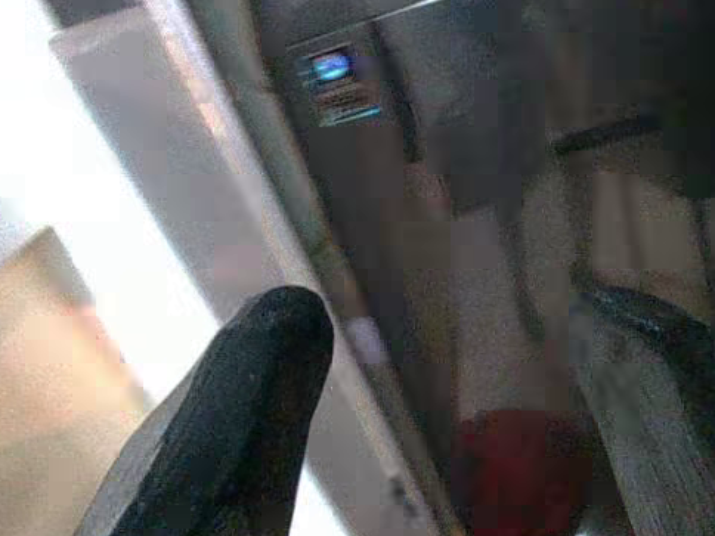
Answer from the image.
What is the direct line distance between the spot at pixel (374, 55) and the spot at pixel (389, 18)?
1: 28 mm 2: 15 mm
1
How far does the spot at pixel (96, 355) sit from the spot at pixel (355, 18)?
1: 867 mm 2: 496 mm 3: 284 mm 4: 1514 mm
3
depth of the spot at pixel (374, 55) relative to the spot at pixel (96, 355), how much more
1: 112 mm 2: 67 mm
2
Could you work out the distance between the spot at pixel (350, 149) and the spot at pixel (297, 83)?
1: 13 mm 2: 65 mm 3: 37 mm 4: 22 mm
2
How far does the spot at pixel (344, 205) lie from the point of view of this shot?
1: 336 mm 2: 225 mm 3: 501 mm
3
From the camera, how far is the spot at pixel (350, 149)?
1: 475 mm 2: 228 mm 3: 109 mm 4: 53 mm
1
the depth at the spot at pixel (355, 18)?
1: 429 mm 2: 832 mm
1
